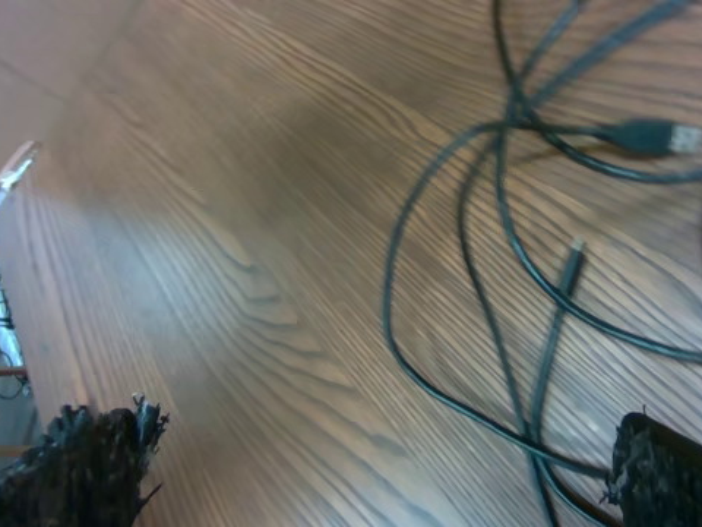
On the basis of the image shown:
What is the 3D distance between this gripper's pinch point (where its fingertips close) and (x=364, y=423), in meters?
0.196

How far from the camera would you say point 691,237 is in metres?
0.214

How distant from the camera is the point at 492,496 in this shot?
9.09 inches

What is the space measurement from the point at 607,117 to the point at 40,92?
2.227 feet

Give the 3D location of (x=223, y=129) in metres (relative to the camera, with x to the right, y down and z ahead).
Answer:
(-0.117, -0.123, 0.446)

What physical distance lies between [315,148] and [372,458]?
228mm

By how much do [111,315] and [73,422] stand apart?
0.312ft

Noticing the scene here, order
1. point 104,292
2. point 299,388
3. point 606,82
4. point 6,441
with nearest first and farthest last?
point 606,82
point 299,388
point 104,292
point 6,441

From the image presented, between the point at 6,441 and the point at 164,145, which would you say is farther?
the point at 6,441

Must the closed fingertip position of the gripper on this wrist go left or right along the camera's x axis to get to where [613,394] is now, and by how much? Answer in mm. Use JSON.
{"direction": "right", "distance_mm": 117}

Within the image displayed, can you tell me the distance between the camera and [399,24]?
36.2cm

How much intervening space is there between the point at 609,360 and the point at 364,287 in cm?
14.9

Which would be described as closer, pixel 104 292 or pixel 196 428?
pixel 196 428

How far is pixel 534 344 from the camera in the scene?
0.787ft

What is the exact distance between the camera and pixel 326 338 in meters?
0.314

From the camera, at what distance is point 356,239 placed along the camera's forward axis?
1.061 feet

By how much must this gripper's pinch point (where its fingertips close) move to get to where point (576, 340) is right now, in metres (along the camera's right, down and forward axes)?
(0.106, 0.004, 0.135)

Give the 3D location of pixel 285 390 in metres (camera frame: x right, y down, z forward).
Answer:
(-0.043, 0.084, 0.320)

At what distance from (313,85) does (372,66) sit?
0.184 ft

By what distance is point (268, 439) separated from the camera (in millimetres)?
316

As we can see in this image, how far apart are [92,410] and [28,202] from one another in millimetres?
342

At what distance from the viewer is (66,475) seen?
74 mm

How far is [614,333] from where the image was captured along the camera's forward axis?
0.715ft

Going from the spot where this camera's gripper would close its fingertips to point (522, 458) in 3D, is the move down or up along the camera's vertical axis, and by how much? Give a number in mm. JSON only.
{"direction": "down", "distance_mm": 62}

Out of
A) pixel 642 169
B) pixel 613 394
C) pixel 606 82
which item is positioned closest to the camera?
pixel 613 394

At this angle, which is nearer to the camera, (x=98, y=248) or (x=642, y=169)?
(x=642, y=169)

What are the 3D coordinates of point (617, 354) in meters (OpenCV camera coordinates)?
(0.128, 0.044, 0.218)
